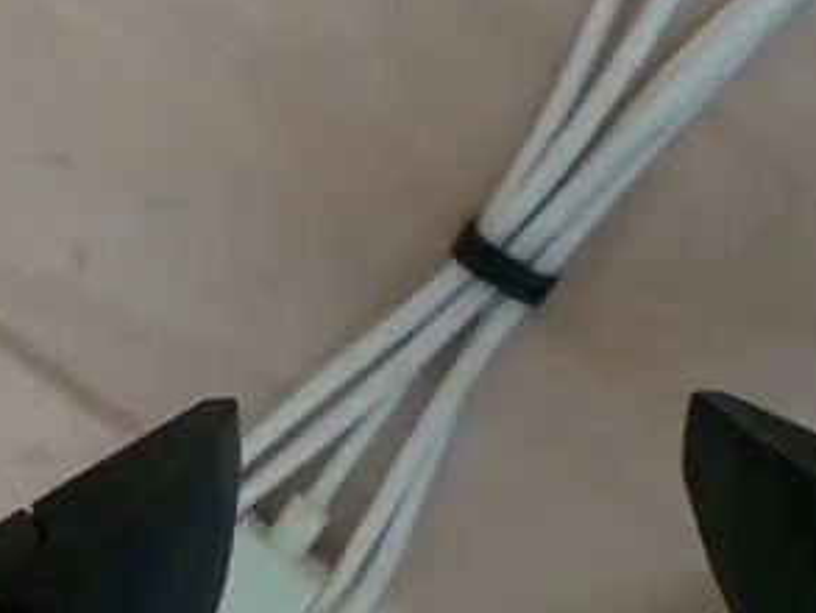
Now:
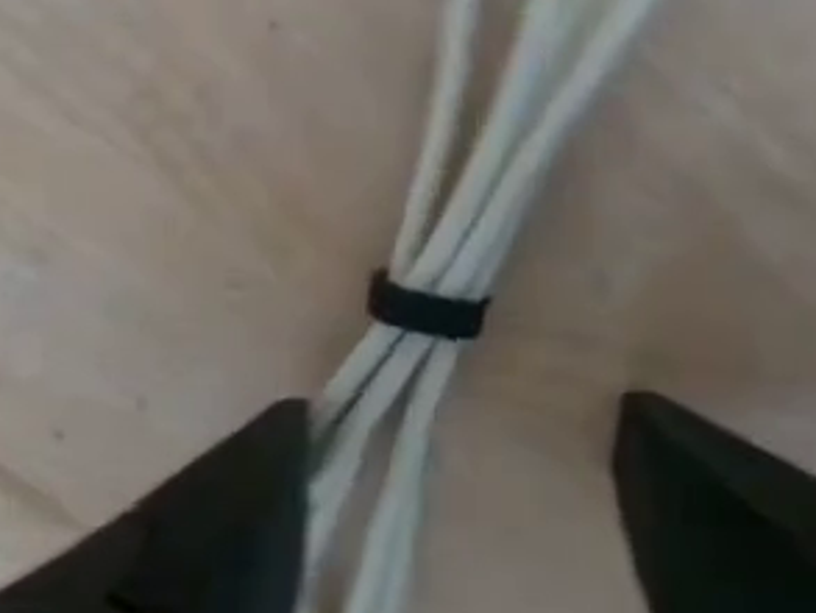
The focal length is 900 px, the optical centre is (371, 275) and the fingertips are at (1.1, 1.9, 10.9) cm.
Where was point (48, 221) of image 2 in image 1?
[175, 180]
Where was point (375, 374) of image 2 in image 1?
[432, 318]
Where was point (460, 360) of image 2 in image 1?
[525, 314]
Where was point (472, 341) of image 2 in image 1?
[538, 299]
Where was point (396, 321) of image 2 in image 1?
[472, 267]
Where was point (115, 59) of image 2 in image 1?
[244, 29]
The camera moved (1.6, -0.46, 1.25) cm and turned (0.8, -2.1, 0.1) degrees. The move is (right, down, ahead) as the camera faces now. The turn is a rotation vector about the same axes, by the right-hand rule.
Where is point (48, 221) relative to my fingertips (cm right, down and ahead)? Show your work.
In image 1: (175, 180)
Lens distortion: small
Corrected for the turn = (175, 180) rotated by (-0.8, 2.1, -0.1) degrees = (209, 194)
Disparity in x = 209 − 48 = 161 px
Pixels from centre = 209 − 371 = -162 px
Depth = (focal length × move right − pixels from centre × move ahead) / disparity = (900 × 1.6 − (-162) × 1.25) / 161 = (1440 − (-202.5)) / 161 = 1642.5 / 161 = 10.2 cm
Right of the camera = (x − centre x) × depth / focal length = (48 − 371) × 10.2 / 900 = -3.7 cm
Down from the camera = (y − centre y) × depth / focal length = (221 − 275) × 10.2 / 900 = -0.6 cm
From the fingertips = (right, down, depth) − fingertips = (-3.7, -0.6, 10.2) − (1.1, 1.9, 10.9) = (-4.8, -2.5, -0.7) cm
Is that point where the fingertips would close? no
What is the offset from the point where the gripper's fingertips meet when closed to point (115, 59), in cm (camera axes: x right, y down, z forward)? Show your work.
In image 1: (244, 29)
Lens distortion: small
Corrected for the turn = (244, 29) rotated by (-0.8, 2.1, -0.1) degrees = (277, 44)
Disparity in x = 277 − 115 = 162 px
Pixels from centre = 277 − 371 = -94 px
Depth = (focal length × move right − pixels from centre × move ahead) / disparity = (900 × 1.6 − (-94) × 1.25) / 162 = (1440 − (-117.5)) / 162 = 1557.5 / 162 = 9.6 cm
Right of the camera = (x − centre x) × depth / focal length = (115 − 371) × 9.6 / 900 = -2.7 cm
Down from the camera = (y − centre y) × depth / focal length = (59 − 275) × 9.6 / 900 = -2.3 cm
From the fingertips = (right, down, depth) − fingertips = (-2.7, -2.3, 9.6) − (1.1, 1.9, 10.9) = (-3.8, -4.2, -1.3) cm
Is that point where the fingertips would close? no
